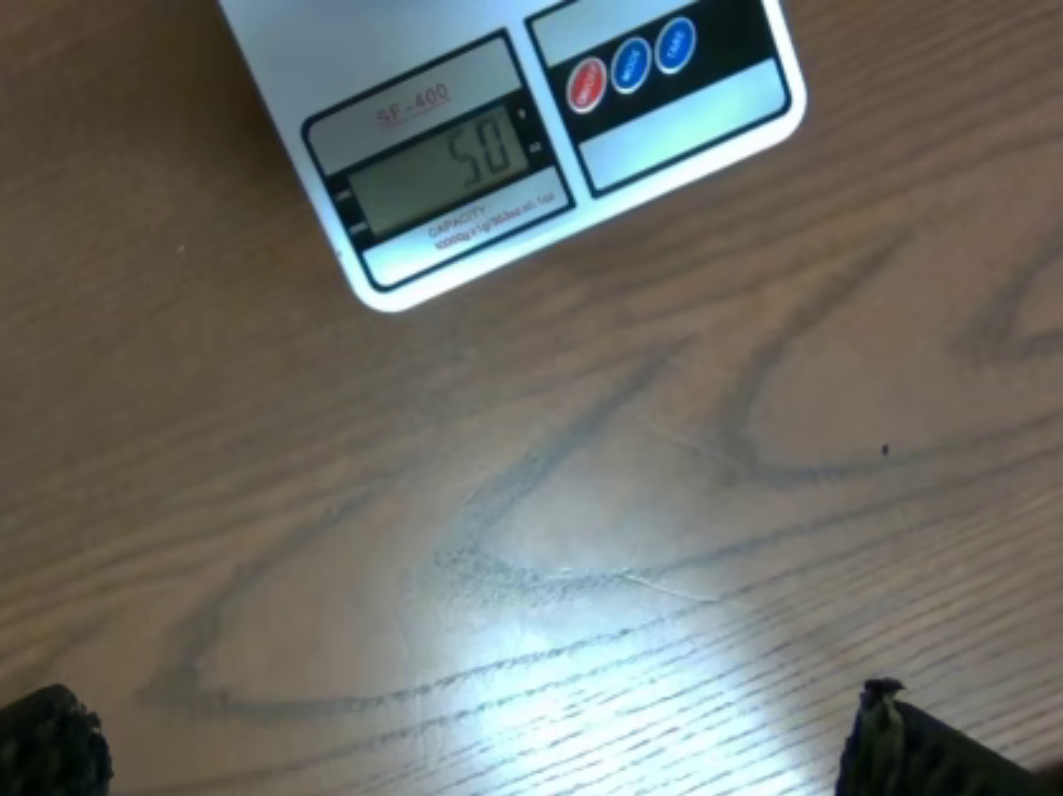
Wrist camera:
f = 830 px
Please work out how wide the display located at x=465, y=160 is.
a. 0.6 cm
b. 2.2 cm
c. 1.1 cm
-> b. 2.2 cm
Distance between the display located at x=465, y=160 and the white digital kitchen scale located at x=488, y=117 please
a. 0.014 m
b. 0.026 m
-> a. 0.014 m
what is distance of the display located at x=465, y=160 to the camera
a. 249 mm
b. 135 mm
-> a. 249 mm
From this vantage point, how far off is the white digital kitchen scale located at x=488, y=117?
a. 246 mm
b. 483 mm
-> a. 246 mm
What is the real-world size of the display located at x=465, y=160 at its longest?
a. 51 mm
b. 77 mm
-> a. 51 mm
